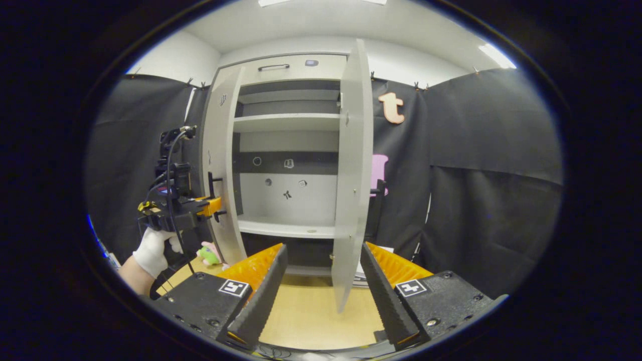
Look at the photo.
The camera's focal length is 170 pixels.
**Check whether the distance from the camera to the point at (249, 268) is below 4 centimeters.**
no

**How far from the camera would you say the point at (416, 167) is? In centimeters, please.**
101.9

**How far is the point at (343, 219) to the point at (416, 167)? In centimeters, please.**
92.0

